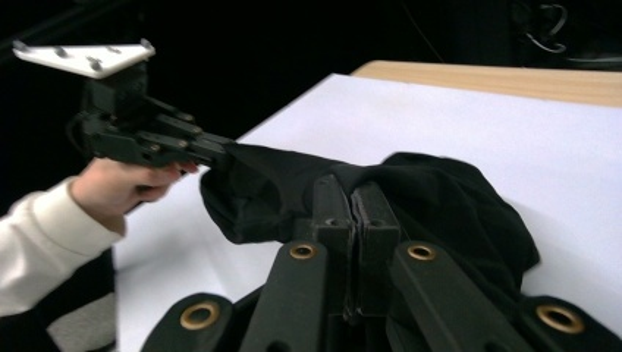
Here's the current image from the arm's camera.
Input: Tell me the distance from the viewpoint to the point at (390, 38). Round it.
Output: Roughly 1.38 metres
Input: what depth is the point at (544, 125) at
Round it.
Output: Roughly 0.31 metres
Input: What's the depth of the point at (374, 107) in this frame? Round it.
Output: Roughly 0.48 metres
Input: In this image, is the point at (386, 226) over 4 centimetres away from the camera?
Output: Yep
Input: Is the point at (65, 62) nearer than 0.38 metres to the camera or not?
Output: Yep
